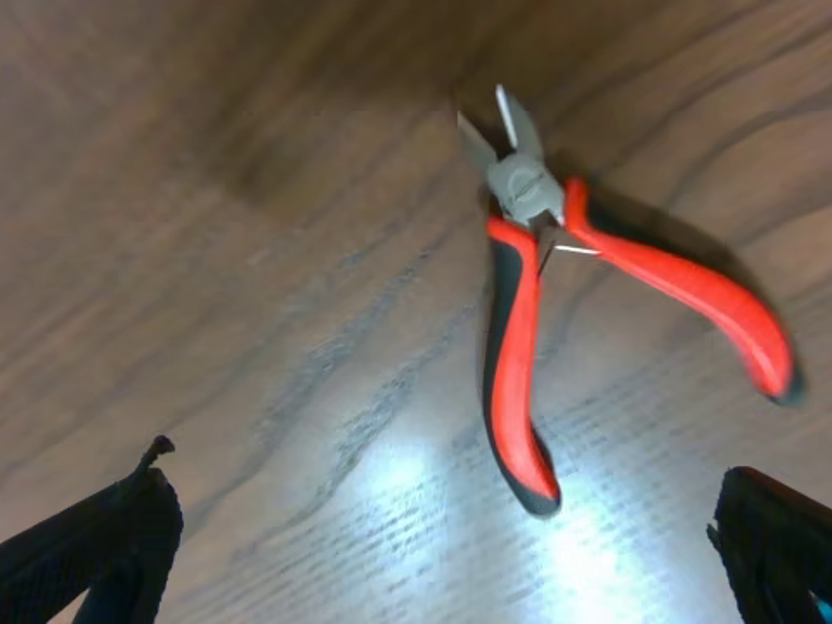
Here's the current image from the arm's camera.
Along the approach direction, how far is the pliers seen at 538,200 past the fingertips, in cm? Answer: 5.7 cm.
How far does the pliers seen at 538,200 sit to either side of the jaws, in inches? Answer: That's 0.9 in right.
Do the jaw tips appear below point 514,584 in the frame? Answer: No.
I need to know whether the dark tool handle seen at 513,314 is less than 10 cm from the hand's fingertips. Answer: Yes.
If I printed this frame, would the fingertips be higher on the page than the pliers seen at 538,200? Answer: No.
